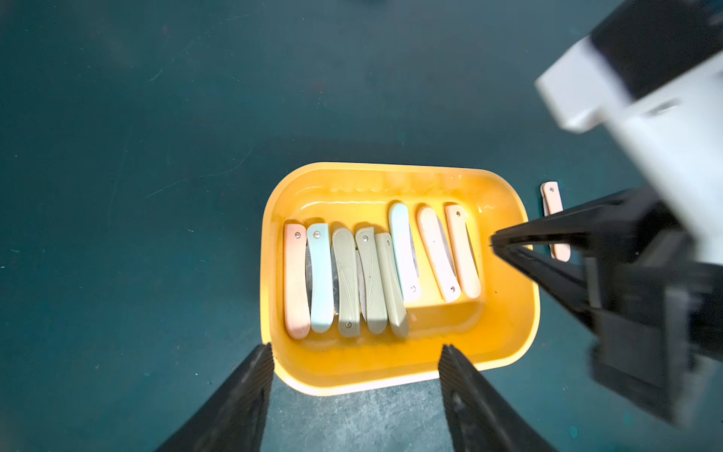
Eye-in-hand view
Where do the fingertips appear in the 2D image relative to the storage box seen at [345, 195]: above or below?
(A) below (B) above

(A) below

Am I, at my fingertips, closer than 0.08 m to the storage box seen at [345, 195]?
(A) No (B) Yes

(A) No

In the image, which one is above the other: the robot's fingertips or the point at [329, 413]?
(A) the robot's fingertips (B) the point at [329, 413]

(A) the robot's fingertips

